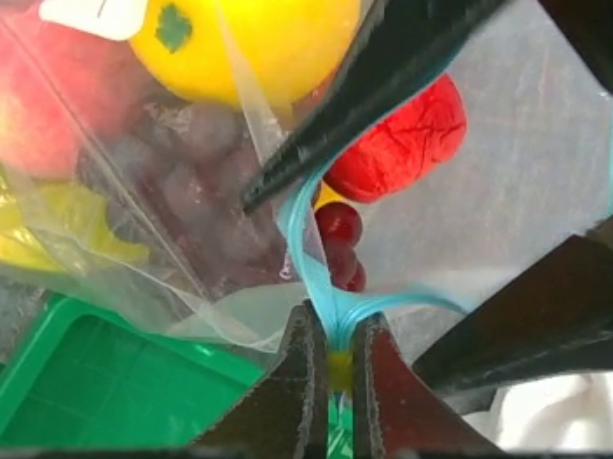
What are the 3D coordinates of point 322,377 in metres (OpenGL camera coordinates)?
(0.002, -0.023, -0.104)

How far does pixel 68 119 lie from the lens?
0.738 ft

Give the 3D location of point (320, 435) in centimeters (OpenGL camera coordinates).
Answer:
(0.2, -2.5, -8.4)

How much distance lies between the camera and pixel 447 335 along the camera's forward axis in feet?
0.52

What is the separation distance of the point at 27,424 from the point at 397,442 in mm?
334

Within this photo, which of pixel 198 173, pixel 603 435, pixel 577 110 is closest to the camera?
pixel 198 173

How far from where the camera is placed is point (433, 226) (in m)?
0.47

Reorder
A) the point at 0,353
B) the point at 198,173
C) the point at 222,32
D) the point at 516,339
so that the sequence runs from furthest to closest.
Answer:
1. the point at 0,353
2. the point at 198,173
3. the point at 222,32
4. the point at 516,339

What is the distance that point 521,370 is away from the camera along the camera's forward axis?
134 mm

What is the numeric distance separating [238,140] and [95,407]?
0.23 meters

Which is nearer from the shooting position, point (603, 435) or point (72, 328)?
point (72, 328)

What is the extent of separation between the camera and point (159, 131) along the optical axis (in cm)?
21.7

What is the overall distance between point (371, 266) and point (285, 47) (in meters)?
0.26

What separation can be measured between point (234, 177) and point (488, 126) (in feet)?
0.98

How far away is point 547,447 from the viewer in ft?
1.48

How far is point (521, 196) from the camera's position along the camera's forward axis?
498 mm

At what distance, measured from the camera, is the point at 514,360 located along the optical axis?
133 millimetres

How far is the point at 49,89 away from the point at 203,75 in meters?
0.06

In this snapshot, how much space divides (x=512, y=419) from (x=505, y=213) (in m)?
0.15

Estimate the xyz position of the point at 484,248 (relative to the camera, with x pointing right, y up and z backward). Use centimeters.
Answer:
(13.1, -1.4, -49.3)

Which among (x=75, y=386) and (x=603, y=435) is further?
(x=603, y=435)

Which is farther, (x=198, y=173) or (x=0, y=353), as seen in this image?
(x=0, y=353)

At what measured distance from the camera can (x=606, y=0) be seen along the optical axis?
126mm
